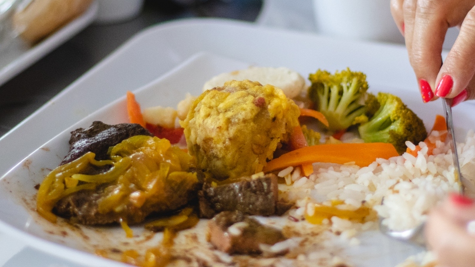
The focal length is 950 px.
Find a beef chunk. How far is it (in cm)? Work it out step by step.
Pixel: (131, 210)
Opposite edges: (54, 213), (199, 186)
Size in pixels = sqrt((199 - 54)^2 + (213 - 186)^2) = 147 px
True size: about 5.9 cm
Distance = focal length * true size / size in pixels = 950 * 5.9 / 147 = 38.1 cm
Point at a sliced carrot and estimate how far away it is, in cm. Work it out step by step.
Pixel: (335, 154)
Opposite edges: (267, 162), (396, 148)
Size in pixels = sqrt((396 - 267)^2 + (162 - 148)^2) = 130 px
True size: about 5.8 cm
Distance = focal length * true size / size in pixels = 950 * 5.8 / 130 = 42.4 cm
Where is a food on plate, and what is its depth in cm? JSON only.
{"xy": [278, 186], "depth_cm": 41.3}
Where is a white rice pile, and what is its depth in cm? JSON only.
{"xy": [420, 181], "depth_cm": 39.7}
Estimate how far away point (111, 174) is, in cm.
39.0
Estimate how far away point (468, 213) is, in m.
0.305
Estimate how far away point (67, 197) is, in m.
0.383
